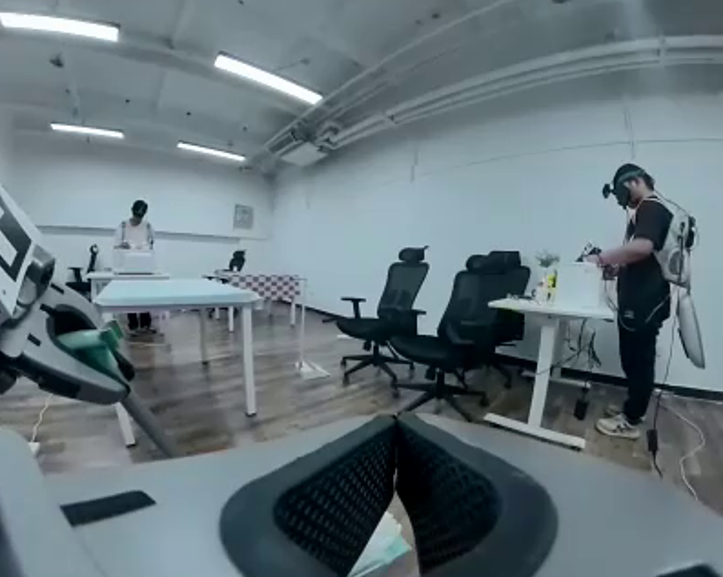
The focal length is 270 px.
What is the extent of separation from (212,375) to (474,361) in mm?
2005

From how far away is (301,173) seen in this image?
5.418 metres

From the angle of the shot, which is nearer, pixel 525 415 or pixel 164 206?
pixel 525 415

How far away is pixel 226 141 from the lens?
4.752 m

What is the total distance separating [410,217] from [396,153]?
0.993 meters

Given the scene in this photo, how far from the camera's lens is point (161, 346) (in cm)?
267.4

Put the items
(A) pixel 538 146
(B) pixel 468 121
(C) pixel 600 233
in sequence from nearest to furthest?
1. (C) pixel 600 233
2. (A) pixel 538 146
3. (B) pixel 468 121

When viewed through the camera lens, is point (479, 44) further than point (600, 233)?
Yes

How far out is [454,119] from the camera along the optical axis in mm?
2827

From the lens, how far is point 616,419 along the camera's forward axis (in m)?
1.133

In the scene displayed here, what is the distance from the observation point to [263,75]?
232.4cm

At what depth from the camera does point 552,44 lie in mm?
1773

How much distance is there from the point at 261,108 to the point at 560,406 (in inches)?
210.49

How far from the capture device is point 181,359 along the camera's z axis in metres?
2.405

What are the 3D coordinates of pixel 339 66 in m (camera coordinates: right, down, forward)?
(-0.372, -2.941, 3.066)

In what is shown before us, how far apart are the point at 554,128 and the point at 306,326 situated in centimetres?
385.2

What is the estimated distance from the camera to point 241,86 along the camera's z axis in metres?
3.088

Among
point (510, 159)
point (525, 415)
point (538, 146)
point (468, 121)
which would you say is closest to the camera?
point (525, 415)

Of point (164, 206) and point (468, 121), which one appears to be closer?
point (468, 121)

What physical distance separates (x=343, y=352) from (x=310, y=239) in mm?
2801

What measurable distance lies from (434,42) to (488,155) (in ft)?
4.704

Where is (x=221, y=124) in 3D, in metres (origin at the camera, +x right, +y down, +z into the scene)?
(-2.604, -2.906, 4.330)

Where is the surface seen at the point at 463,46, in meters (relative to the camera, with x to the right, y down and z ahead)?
(1.040, -2.678, 2.272)
